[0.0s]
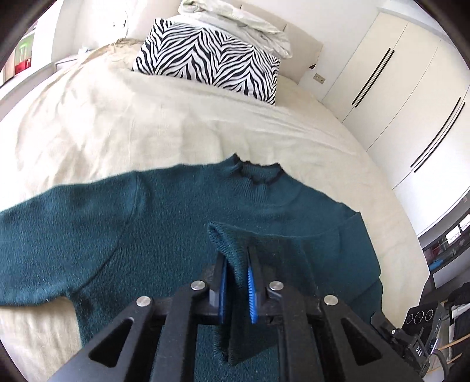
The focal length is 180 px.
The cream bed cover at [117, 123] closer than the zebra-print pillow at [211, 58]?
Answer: yes
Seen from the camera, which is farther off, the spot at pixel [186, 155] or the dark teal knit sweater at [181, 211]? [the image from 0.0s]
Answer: spot at pixel [186, 155]
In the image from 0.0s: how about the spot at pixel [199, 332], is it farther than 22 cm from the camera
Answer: no
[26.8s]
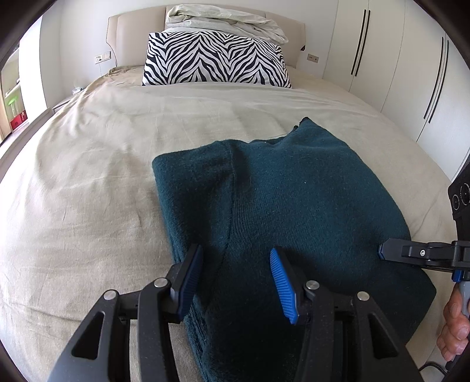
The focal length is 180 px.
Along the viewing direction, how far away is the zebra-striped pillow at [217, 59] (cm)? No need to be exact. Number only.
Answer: 51
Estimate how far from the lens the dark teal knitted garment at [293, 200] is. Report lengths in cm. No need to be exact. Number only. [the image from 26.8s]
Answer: 13
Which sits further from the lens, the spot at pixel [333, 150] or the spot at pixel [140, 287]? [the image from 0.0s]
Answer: spot at pixel [333, 150]
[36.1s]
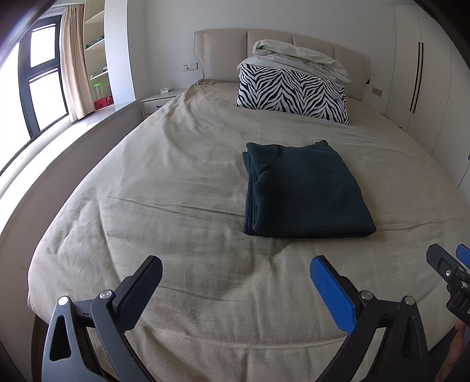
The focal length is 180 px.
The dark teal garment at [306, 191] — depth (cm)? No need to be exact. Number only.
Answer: 30
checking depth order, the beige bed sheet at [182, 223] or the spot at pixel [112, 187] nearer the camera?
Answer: beige bed sheet at [182, 223]
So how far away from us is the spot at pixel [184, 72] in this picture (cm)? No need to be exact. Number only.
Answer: 160
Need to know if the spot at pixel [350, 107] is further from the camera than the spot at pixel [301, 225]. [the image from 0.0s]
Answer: yes
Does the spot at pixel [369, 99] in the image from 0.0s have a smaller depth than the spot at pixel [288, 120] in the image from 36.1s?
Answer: no
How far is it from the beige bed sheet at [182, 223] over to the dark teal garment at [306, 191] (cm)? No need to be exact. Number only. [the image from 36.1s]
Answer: 22
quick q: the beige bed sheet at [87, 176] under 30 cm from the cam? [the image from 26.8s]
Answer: yes
